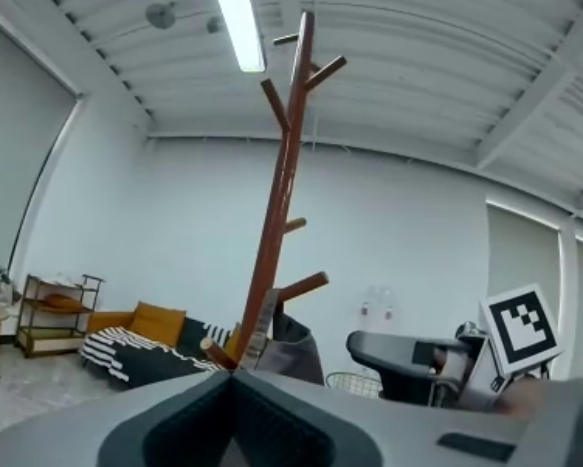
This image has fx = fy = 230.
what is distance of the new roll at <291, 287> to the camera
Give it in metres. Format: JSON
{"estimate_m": null}
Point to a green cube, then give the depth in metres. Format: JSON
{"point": null, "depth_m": null}
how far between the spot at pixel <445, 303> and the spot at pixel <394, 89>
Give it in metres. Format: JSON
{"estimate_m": 1.88}
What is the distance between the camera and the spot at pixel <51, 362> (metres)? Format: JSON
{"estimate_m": 1.07}
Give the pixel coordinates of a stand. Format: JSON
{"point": [281, 213]}
